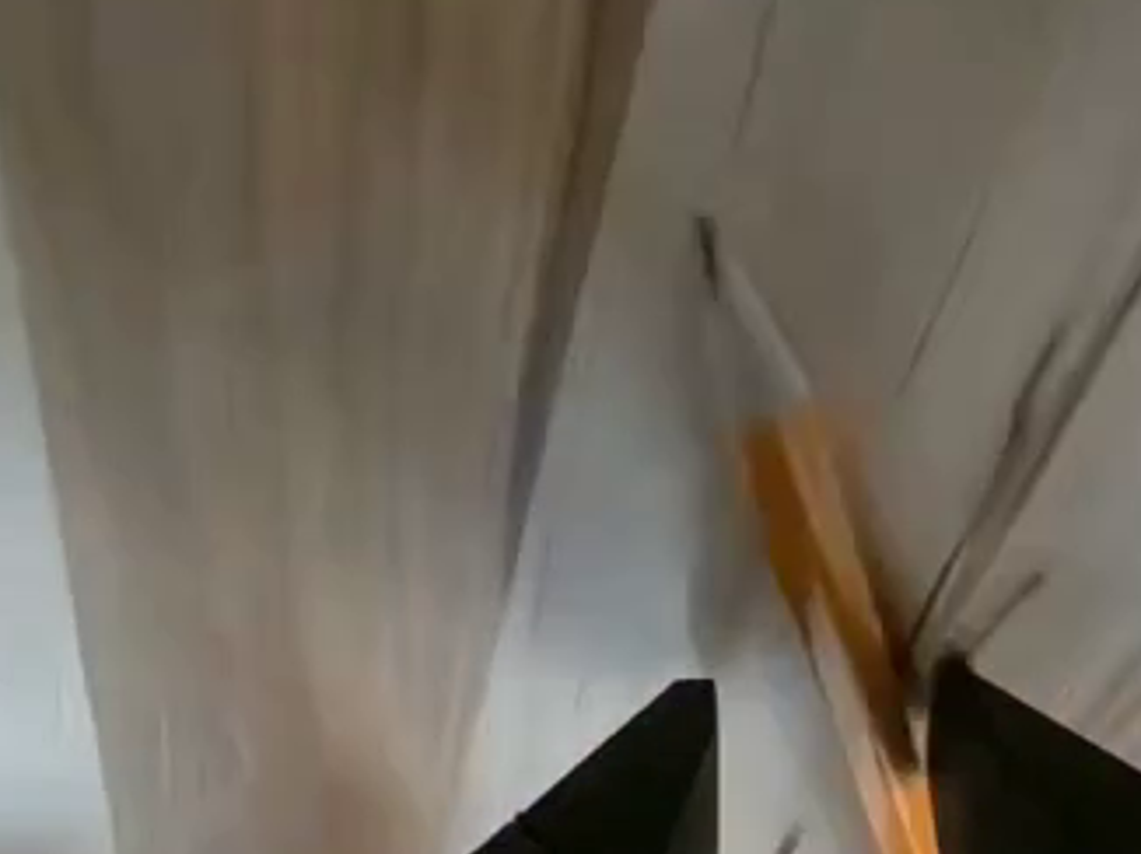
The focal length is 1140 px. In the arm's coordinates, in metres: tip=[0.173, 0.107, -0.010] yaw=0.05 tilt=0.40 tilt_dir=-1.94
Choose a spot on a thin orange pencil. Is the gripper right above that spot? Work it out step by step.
Thin orange pencil: pixel (799, 526)
Spot straight below the gripper: (845, 719)
Offset right in the picture ≈ -0.006 m
Offset up in the picture ≈ 0.024 m
Picture right, in the arm's axes = (cos(yaw), sin(yaw)) = (cos(0.05), sin(0.05)) = (0.999, 0.050)
Picture up, in the arm's axes = (-sin(yaw), cos(yaw)) = (-0.050, 0.999)
Move = offset right · picture right + offset up · picture up = -0.006 · (0.999, 0.050) + 0.024 · (-0.050, 0.999) = (-0.007, 0.024) m
Target = tip + move = (0.173, 0.107) + (-0.007, 0.024) = (0.166, 0.131) m
Distance to move = √((-0.007)² + 0.024²) = 0.025 m
Lined up (within 0.02 m)? 0.025 ≥ 0.02, so no
